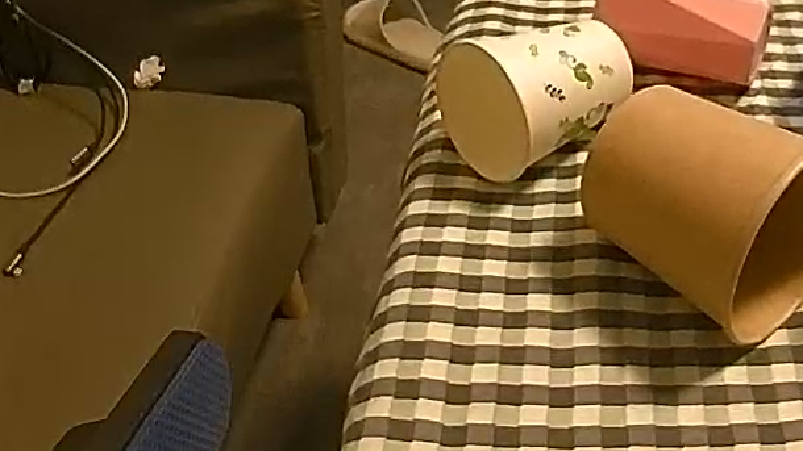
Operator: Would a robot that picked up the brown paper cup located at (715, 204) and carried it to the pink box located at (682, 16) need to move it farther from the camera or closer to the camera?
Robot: farther
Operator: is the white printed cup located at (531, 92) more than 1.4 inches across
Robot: yes
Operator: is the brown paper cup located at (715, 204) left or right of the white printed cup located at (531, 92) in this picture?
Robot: right
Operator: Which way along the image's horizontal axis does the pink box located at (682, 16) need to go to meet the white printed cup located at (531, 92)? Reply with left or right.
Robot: left
